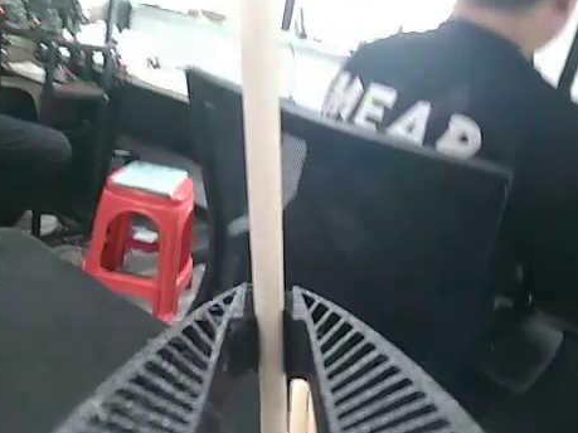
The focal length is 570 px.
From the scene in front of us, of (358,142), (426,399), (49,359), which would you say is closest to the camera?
(426,399)

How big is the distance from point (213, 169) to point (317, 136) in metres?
0.185

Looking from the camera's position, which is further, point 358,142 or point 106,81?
point 106,81

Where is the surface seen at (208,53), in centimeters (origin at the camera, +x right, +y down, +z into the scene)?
(-34.7, -70.3, 246.2)

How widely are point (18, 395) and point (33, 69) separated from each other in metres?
1.664

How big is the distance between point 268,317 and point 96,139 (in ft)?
6.277

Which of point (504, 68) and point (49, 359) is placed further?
point (504, 68)

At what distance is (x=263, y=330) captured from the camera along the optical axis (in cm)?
13.2

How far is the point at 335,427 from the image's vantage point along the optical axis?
3.60 inches

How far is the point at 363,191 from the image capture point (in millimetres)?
629

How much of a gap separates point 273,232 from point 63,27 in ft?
6.506

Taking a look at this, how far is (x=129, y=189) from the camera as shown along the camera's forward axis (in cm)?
158.5

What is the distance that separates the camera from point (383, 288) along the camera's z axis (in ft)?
2.205

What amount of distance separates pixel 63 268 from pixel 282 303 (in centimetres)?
48.5

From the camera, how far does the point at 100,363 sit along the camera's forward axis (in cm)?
44.9

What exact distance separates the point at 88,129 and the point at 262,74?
1.928m

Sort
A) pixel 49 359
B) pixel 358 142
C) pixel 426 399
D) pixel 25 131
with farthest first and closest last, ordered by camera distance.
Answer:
pixel 25 131
pixel 358 142
pixel 49 359
pixel 426 399

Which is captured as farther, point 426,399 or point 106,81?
point 106,81

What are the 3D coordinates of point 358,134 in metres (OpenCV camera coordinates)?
(0.074, -0.088, 0.607)

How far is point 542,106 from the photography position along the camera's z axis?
650mm

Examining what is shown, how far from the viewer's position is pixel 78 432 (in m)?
0.087

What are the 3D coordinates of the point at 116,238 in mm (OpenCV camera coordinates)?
(-497, 63, 1672)

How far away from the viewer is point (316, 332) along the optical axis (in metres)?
0.116
